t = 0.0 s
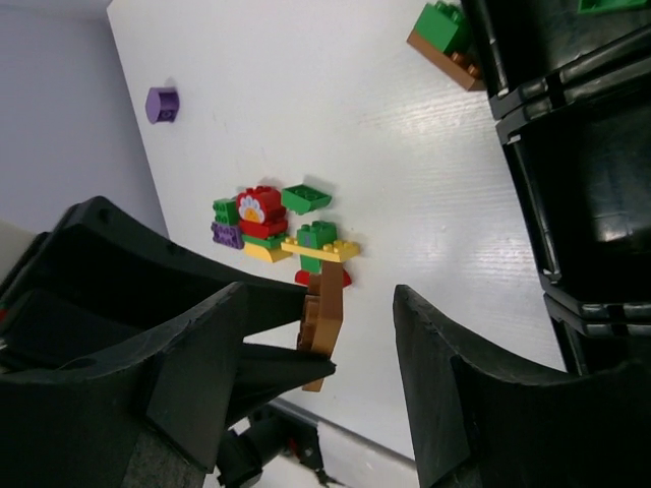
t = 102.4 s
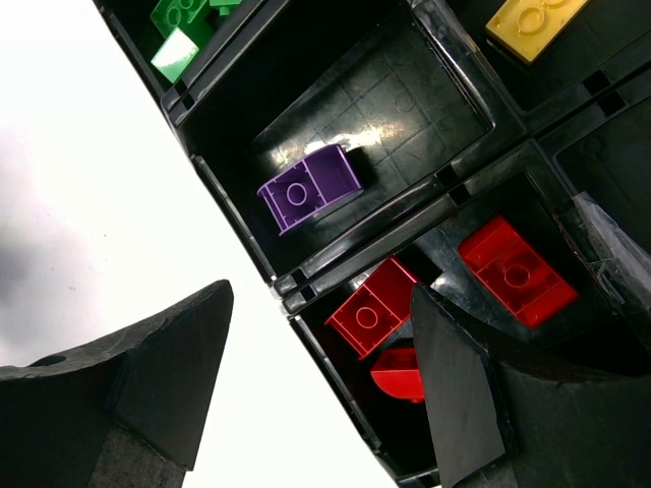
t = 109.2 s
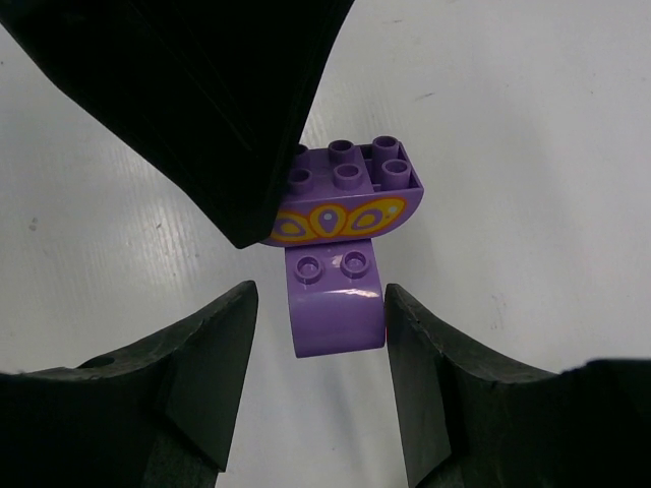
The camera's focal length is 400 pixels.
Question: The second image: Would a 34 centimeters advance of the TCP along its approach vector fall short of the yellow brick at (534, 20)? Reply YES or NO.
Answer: NO

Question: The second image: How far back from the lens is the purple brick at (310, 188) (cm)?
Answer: 23.8 centimeters

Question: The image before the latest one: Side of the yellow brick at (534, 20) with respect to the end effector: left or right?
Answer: right

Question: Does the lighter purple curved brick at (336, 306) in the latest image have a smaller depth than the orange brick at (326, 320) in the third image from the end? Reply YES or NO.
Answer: YES

